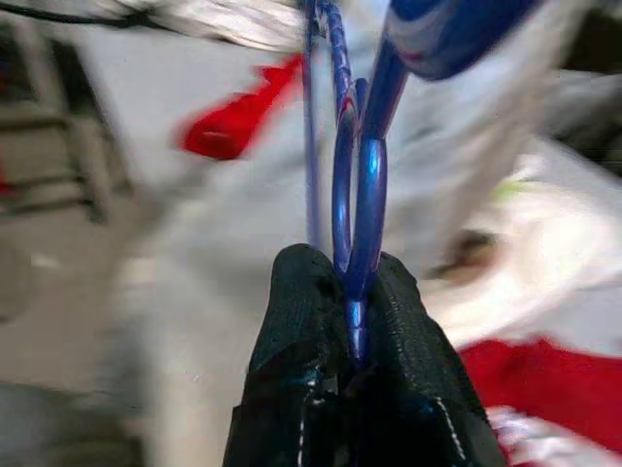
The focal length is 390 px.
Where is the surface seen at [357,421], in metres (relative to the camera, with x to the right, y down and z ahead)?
(0.008, 0.030, 0.061)

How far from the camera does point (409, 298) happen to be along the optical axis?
7.4 centimetres

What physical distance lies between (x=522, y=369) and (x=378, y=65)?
0.961 ft

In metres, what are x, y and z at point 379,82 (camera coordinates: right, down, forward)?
(0.012, -0.024, 0.065)

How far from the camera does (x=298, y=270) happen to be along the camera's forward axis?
77 mm

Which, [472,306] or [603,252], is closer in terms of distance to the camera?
[472,306]

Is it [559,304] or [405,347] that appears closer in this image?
[405,347]

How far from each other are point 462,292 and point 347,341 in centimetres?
30.8

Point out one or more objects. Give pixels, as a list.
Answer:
- hanger (352, 186)

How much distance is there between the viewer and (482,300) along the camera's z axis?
343 millimetres

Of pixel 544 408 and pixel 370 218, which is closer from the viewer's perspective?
pixel 370 218

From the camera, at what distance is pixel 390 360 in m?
0.061

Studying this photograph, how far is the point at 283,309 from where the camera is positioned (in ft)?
0.225

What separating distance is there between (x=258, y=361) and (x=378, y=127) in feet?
0.150

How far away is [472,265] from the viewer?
1.234 feet

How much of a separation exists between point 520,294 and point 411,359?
1.156 feet

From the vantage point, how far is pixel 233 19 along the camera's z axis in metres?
0.857

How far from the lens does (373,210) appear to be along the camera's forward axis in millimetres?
72
